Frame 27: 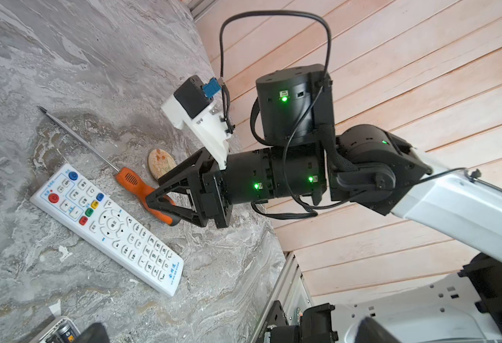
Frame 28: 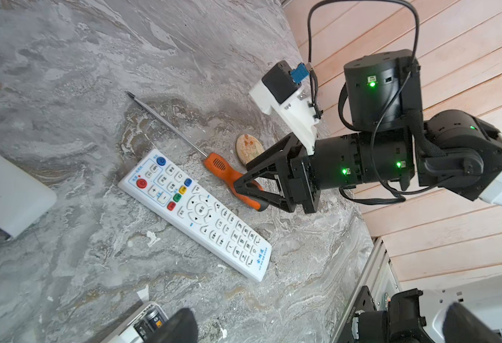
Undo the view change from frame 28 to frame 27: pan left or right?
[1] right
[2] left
2
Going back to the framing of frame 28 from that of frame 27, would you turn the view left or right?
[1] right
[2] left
2
